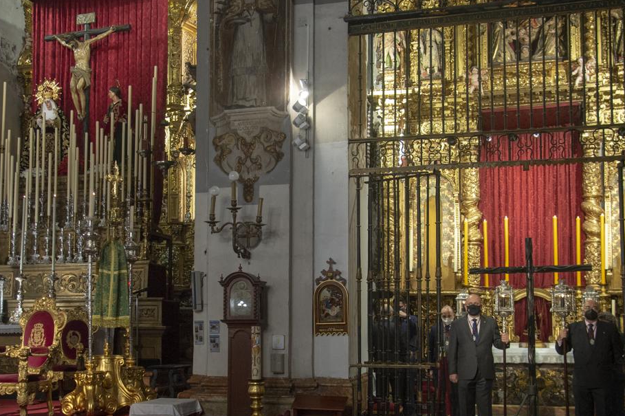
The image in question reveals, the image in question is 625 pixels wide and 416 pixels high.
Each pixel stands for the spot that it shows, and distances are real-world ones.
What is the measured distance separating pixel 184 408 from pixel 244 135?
3.37 m

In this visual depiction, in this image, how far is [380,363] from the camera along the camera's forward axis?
379 inches

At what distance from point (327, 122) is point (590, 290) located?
18.1ft

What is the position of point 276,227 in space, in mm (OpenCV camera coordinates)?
(-433, 241, 10005)

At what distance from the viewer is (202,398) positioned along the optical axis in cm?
992

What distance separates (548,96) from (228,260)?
257 inches

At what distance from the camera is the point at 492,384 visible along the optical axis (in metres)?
9.35

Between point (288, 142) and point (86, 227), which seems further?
point (86, 227)

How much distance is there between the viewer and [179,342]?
14.0 meters

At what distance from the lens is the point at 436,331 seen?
10898 millimetres

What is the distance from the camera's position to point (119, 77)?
18.0 m

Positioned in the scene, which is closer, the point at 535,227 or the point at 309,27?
the point at 309,27

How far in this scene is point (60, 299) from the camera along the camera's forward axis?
1275cm

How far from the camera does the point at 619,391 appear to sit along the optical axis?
9.37m

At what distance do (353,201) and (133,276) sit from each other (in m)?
4.51

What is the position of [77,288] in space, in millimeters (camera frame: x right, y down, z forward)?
(-3695, 1263, 12834)

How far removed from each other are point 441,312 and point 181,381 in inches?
162

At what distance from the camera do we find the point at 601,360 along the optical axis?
29.8ft

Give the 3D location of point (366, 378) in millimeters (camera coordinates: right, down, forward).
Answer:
(678, 2161, 10483)

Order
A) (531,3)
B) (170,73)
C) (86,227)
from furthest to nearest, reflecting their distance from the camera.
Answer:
1. (170,73)
2. (86,227)
3. (531,3)

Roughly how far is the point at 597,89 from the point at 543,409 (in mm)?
4989

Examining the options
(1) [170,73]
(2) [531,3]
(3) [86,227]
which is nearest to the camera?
(2) [531,3]

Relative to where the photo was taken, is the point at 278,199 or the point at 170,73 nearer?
the point at 278,199
